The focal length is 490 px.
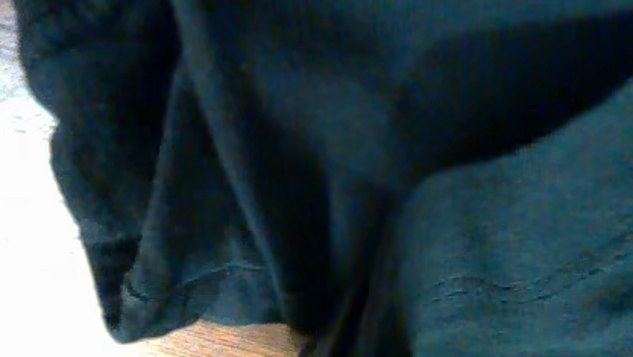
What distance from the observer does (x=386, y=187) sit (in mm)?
78

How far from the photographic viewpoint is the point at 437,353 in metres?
0.092

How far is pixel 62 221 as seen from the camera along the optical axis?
0.310 ft

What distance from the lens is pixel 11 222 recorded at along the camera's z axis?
0.315 feet

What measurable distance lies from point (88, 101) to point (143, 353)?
6.5 cm

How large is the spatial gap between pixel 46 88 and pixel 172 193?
2.1 cm

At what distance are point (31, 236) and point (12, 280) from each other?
1.4 centimetres

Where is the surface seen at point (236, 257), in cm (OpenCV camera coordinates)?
(-1.2, 1.2, 7.5)

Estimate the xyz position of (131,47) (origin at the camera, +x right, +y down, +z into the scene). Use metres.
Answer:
(-0.025, -0.017, 0.067)

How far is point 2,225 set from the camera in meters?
0.097

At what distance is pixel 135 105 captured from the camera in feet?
0.230

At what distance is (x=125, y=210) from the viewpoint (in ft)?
0.251

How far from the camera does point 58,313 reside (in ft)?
0.350

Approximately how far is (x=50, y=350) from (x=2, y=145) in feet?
0.172

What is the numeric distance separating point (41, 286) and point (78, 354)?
0.067ft

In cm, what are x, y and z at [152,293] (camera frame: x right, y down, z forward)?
(-2.3, 1.7, 7.0)

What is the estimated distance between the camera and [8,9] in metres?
0.077
